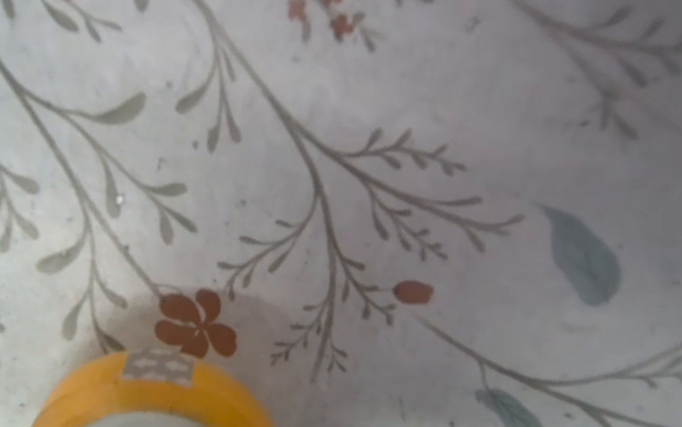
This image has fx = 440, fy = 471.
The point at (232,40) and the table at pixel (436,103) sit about 4.2 cm from each other.
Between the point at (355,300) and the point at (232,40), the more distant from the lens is the point at (355,300).
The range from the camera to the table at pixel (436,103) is 9.4 cm.
